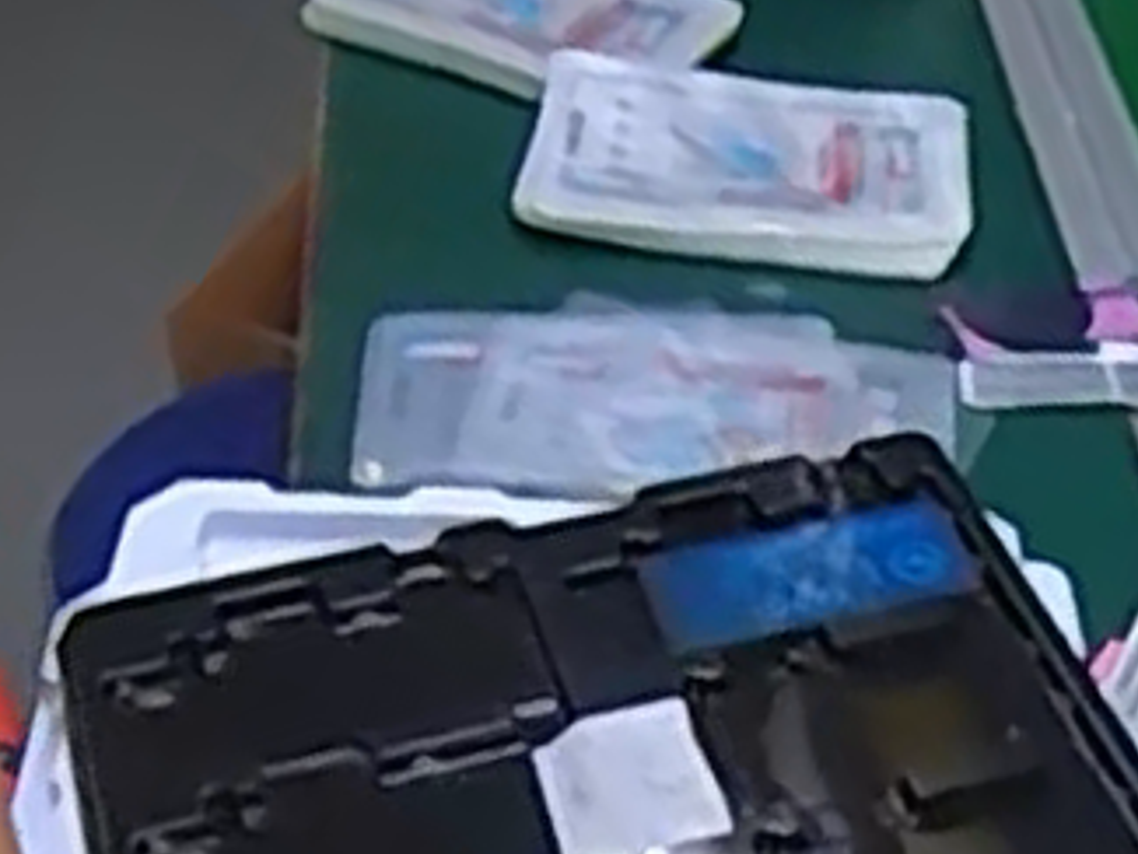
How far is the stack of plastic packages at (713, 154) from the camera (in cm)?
92.4
